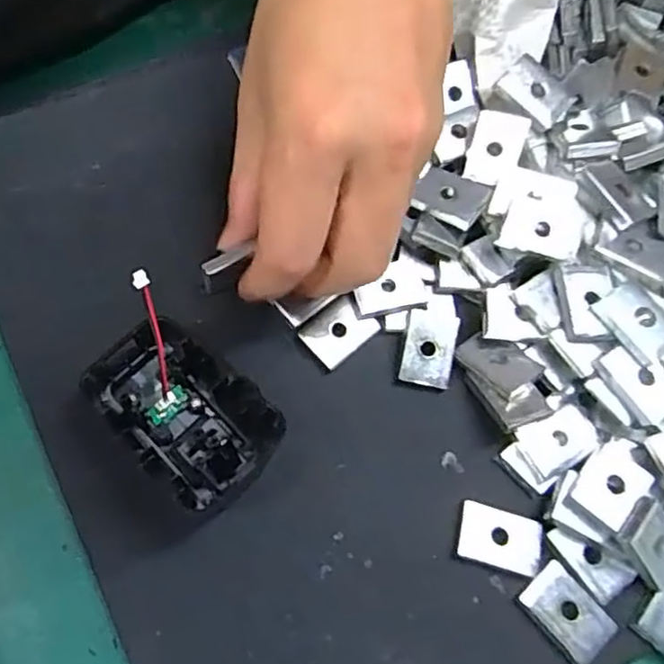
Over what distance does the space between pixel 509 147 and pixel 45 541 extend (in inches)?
9.17

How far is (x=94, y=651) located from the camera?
0.704 feet

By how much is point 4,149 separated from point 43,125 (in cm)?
2.0

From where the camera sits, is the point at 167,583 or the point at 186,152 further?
the point at 186,152

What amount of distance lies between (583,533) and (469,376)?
0.07 meters

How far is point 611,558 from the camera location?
0.24 m

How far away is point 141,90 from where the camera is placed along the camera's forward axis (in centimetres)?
28.8

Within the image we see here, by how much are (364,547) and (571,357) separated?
103mm

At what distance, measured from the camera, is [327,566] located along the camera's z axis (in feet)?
0.76

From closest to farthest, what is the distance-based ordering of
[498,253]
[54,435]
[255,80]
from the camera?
[255,80], [54,435], [498,253]

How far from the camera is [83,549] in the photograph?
22.3cm

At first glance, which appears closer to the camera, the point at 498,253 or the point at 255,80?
the point at 255,80

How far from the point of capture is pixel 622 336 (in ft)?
0.82

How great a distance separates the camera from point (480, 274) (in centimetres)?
27.0

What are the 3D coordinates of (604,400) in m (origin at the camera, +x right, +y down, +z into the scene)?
(0.096, 0.024, 0.256)

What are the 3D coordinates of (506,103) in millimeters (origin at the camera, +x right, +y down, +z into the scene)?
(69, -94, 279)

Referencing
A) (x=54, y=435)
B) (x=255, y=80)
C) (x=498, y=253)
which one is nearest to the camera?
(x=255, y=80)

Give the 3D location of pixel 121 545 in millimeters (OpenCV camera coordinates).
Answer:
(-75, 75, 224)

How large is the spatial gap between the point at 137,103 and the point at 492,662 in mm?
263

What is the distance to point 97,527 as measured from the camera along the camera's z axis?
22.4 cm

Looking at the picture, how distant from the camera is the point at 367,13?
19.2 centimetres

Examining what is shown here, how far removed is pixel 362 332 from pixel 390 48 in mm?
107
